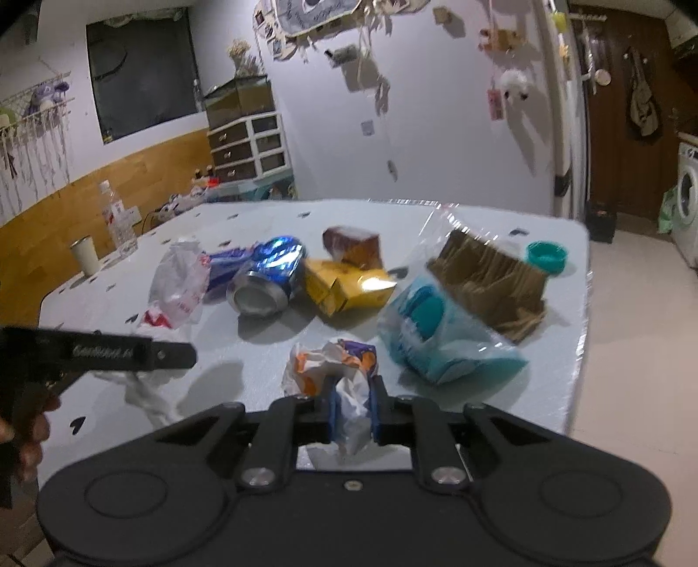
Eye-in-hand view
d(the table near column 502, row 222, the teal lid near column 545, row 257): 0.131 metres
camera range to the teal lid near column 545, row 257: 0.328 metres
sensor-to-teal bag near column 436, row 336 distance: 0.177 metres
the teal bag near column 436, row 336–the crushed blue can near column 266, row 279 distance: 0.186 metres
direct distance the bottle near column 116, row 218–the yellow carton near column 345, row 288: 0.781 metres
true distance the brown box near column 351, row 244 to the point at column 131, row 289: 0.456 metres
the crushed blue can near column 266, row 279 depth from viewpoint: 0.303 metres
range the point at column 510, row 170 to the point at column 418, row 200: 0.374 metres
